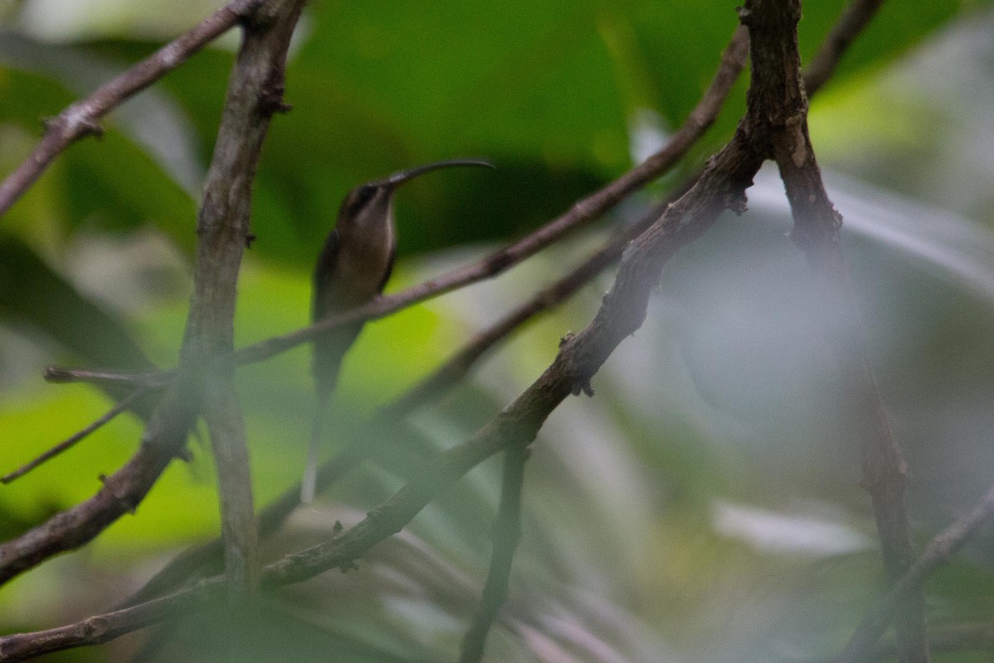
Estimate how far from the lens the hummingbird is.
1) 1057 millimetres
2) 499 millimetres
2
